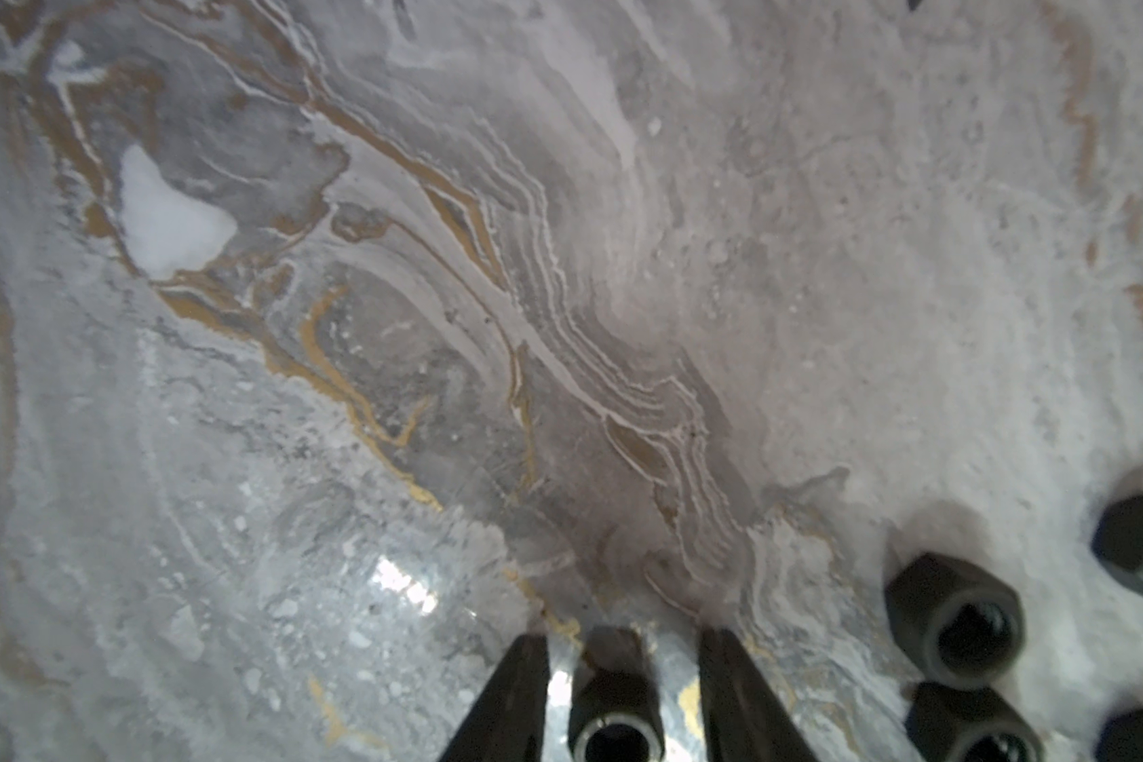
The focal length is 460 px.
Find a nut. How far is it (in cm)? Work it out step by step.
Location: (954, 610)
Opposite edges: (909, 657), (1000, 581)
Size in pixels = √((1000 − 909)² + (657 − 581)²) = 119 px
Physical size ≈ 2.2 cm
Depth = focal length × physical size / size in pixels = 460 × 2.2 / 119 = 8.5 cm
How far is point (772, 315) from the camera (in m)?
0.088
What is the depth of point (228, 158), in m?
0.080
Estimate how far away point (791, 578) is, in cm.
9.5
